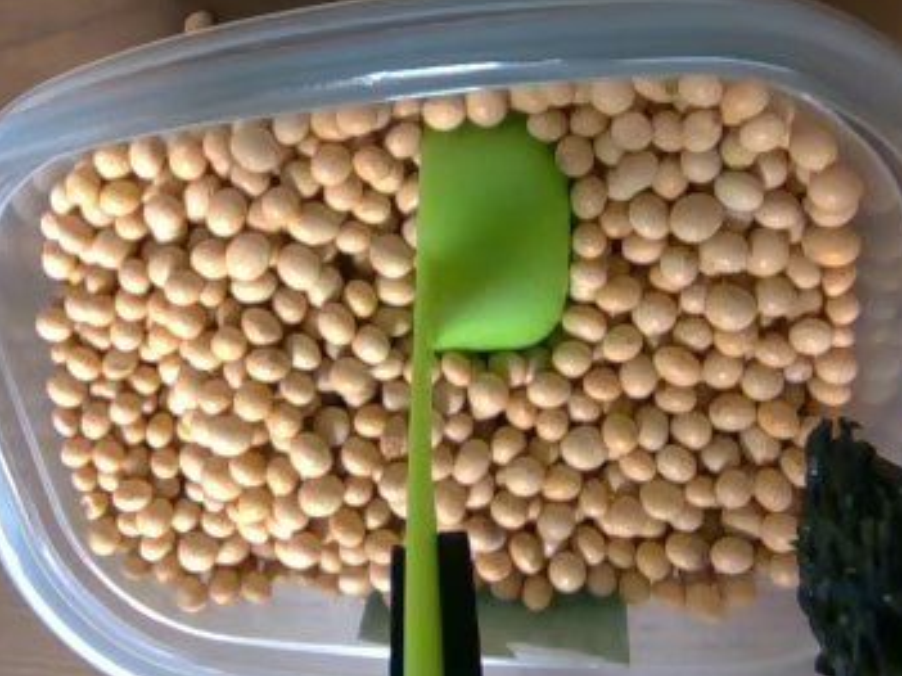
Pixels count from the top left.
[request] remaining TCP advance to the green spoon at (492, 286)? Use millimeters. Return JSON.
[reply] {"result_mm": 45}
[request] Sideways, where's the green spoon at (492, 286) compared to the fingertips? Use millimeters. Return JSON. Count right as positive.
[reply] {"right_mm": 22}
